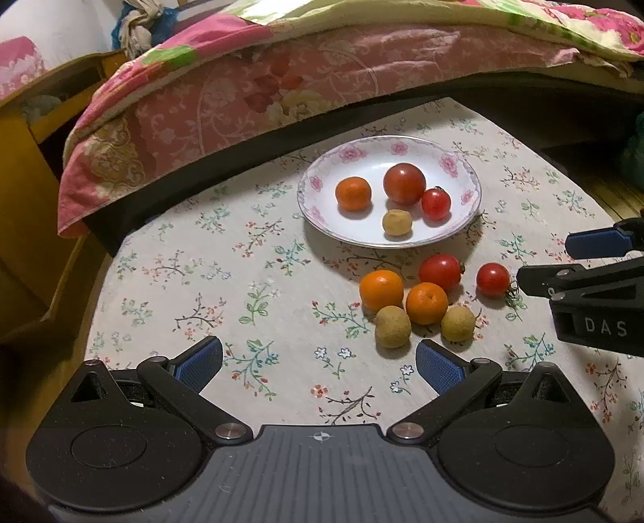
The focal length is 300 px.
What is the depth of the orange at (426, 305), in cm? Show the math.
True span: about 3.2 cm
Edges: (421, 325), (432, 283)
Apparent span = sqrt((432 - 421)^2 + (325 - 283)^2) = 43 px
Distance from the camera = focal length * true span / apparent span = 300 * 3.2 / 43 = 22.3 cm
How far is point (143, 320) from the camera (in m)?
0.273
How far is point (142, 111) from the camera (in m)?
0.313
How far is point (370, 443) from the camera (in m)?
0.057
